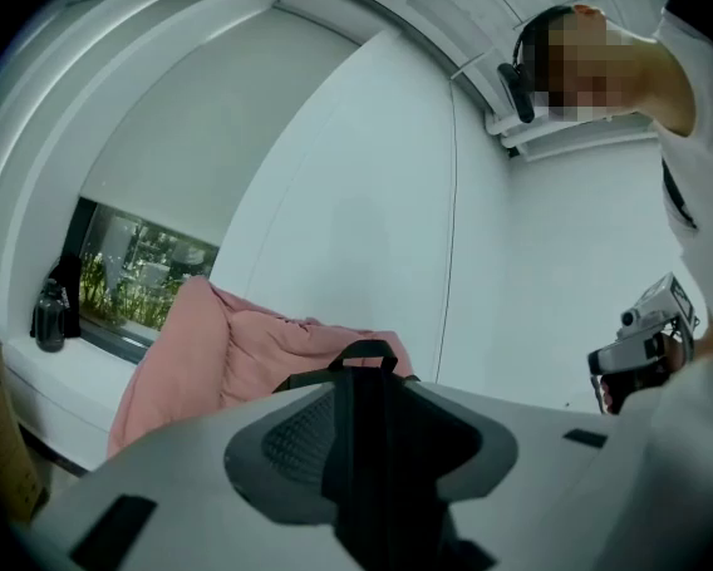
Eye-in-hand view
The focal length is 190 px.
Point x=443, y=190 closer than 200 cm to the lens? yes
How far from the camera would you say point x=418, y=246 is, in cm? around 70.6 cm
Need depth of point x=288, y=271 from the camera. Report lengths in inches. around 19.5 in
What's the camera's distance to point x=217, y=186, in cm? around 53.8 cm
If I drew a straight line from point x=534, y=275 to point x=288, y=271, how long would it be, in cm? around 146.4 cm
